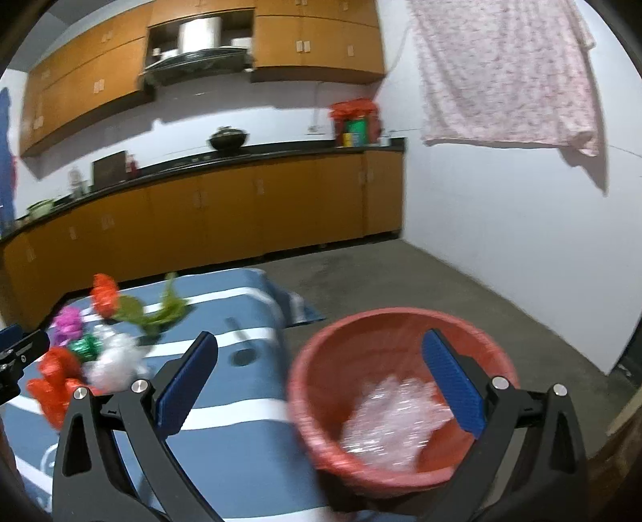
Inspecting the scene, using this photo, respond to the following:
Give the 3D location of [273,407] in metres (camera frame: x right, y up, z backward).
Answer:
(-0.050, -0.153, -0.225)

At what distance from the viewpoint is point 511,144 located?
867 mm

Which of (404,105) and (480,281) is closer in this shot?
(480,281)

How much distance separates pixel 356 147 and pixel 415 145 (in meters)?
0.453

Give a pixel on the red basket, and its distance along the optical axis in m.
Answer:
(321,438), 0.183 m

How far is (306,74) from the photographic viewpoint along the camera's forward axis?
5.381ft

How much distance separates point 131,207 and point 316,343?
1677mm

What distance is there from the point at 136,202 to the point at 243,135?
89.6 centimetres

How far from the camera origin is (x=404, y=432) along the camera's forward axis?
26.9cm

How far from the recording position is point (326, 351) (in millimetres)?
323

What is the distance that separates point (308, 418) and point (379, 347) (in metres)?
0.208

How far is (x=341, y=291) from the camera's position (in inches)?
54.21

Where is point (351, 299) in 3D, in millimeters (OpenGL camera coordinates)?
(160, -204, -1297)

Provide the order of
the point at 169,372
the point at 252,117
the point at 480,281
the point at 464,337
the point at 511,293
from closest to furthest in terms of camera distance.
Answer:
the point at 169,372 → the point at 464,337 → the point at 511,293 → the point at 480,281 → the point at 252,117

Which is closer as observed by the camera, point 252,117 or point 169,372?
point 169,372

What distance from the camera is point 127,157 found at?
153.3 cm

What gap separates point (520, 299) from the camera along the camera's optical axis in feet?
3.305

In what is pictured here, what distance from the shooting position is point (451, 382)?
75mm
